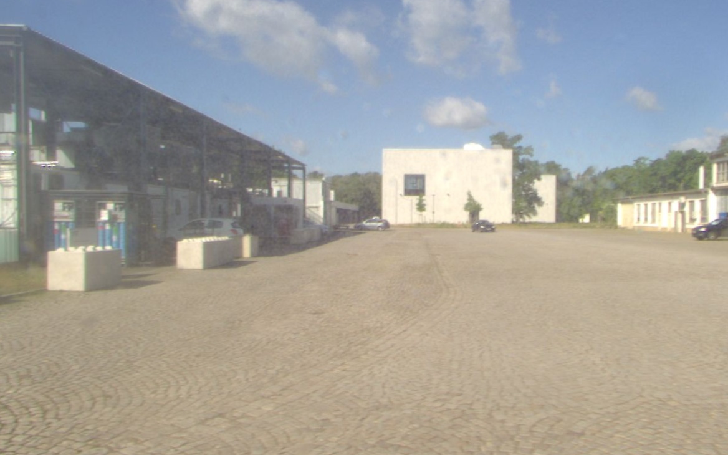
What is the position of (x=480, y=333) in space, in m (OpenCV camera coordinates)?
(1.62, 1.40, 8.33)

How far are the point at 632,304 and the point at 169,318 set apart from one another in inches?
315

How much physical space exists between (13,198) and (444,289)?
1388 centimetres

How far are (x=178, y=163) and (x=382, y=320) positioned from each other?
29.5m

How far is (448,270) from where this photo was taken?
19801mm

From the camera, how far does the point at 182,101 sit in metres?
30.6

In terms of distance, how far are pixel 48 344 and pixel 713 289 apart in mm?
12582

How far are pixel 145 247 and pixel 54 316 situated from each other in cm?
1114

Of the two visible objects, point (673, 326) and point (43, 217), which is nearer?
point (673, 326)

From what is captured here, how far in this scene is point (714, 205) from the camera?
5677 cm

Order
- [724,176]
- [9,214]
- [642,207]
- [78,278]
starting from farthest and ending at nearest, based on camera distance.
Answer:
[642,207], [724,176], [9,214], [78,278]

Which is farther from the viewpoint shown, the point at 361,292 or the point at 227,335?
the point at 361,292

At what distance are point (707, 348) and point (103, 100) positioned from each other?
99.3 ft

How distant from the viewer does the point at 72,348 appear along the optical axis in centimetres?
755

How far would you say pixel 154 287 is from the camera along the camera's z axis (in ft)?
46.1

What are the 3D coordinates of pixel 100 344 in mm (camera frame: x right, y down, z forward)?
(-3286, 1414, 7825)

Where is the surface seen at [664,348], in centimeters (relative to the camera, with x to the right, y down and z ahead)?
(354, 137, 701)

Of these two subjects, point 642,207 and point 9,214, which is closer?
point 9,214

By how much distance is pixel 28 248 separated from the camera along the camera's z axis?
18.9m

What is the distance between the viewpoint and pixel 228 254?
21.2 m

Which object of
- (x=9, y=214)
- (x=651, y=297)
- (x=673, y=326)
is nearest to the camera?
(x=673, y=326)

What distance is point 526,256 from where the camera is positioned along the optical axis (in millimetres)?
26422

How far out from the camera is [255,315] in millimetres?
10506
